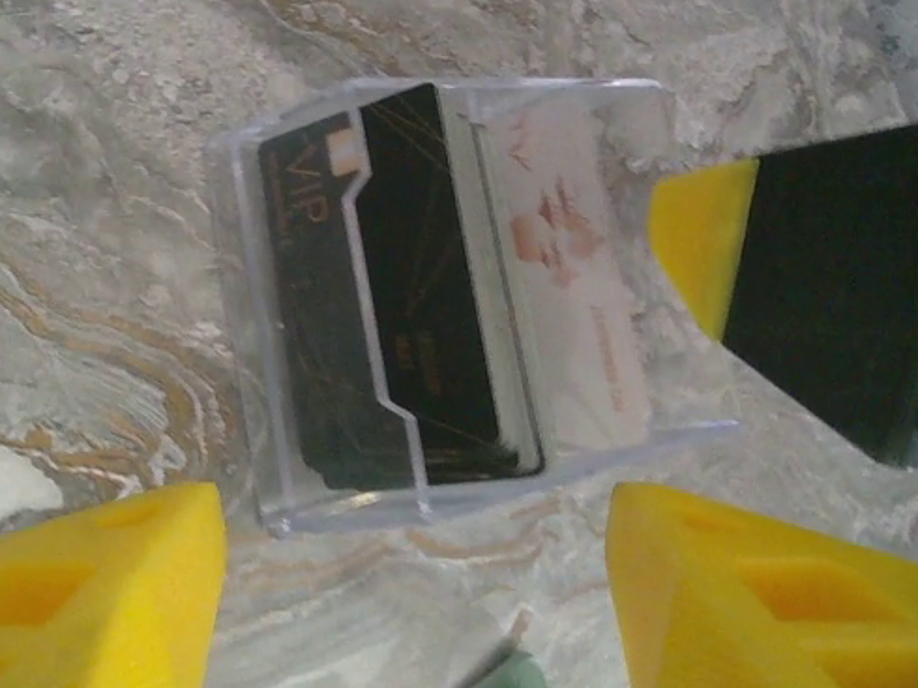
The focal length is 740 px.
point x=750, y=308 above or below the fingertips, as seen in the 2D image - above
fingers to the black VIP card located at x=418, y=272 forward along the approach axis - 0.08 m
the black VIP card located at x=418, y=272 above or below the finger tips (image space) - above
